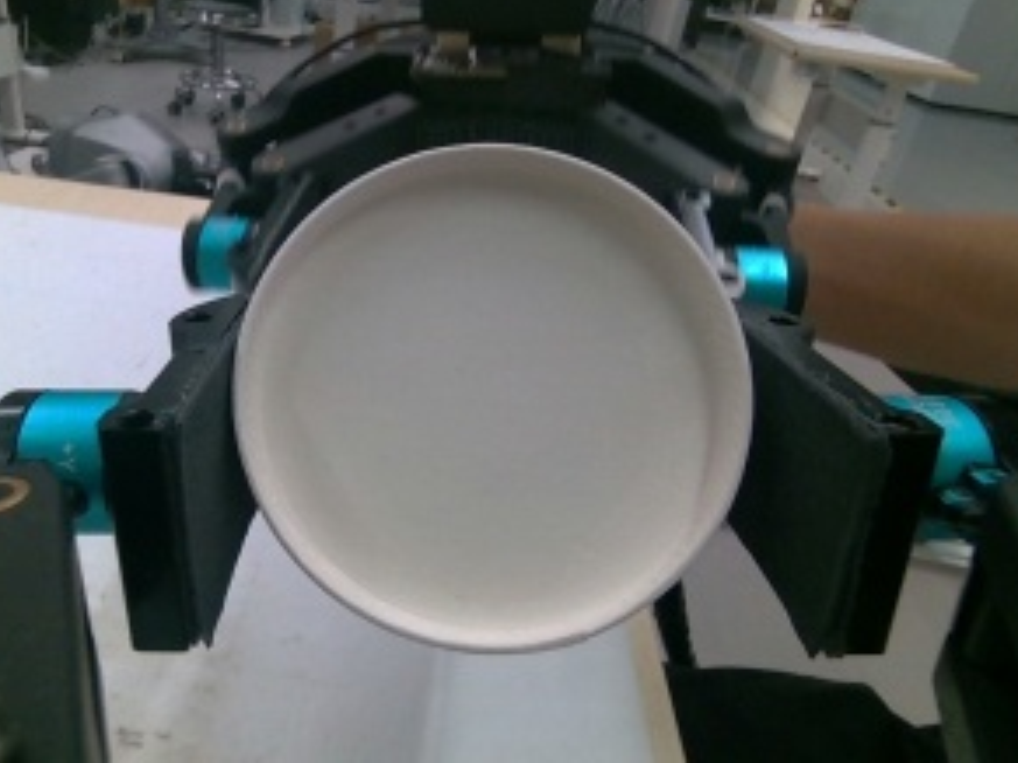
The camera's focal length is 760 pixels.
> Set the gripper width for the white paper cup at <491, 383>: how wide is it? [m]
0.059 metres
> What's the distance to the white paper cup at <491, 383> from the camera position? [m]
0.090 metres
